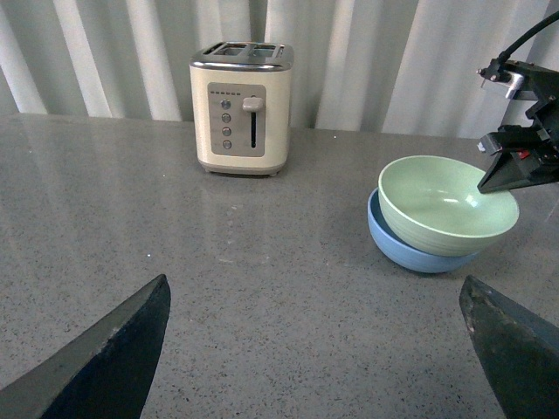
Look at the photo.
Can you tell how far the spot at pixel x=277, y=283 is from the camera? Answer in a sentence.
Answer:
In camera coordinates, the spot at pixel x=277, y=283 has a depth of 37.1 cm.
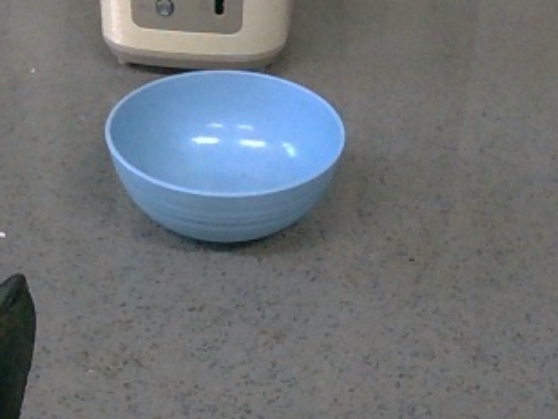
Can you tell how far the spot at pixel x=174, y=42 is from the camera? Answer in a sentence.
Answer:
In camera coordinates, the spot at pixel x=174, y=42 has a depth of 54.2 cm.
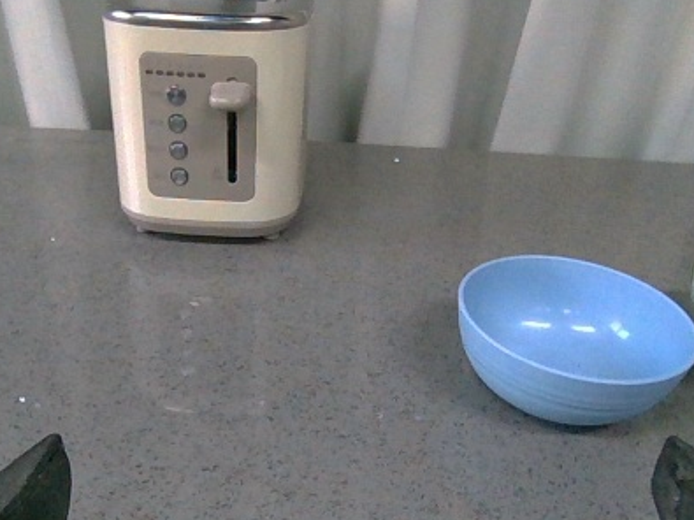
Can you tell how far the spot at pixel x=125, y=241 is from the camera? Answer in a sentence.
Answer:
In camera coordinates, the spot at pixel x=125, y=241 has a depth of 56.9 cm.
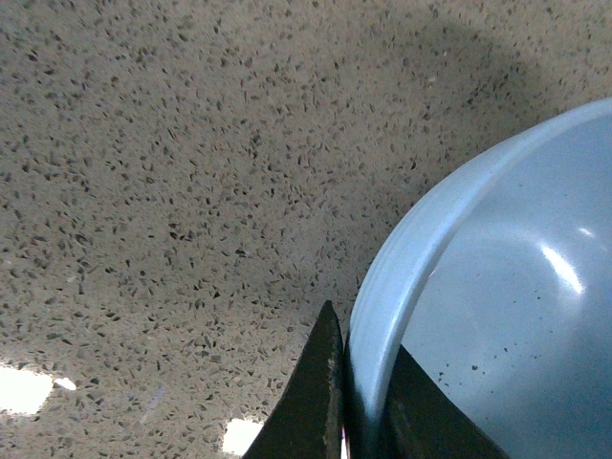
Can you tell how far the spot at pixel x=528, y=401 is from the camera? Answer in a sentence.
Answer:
In camera coordinates, the spot at pixel x=528, y=401 has a depth of 13.8 cm.
